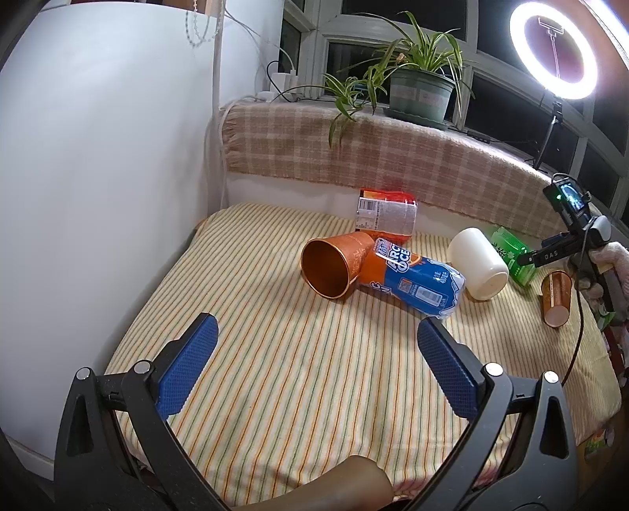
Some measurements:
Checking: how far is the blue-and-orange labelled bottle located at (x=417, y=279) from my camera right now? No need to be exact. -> around 25 cm
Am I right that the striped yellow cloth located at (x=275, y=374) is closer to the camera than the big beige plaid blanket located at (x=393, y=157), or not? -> yes
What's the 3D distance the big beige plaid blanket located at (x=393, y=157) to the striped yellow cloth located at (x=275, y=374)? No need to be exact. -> around 36 cm
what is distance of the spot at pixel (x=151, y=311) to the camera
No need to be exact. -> around 24 cm
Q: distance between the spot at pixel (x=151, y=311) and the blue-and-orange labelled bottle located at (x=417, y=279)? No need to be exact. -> around 32 cm
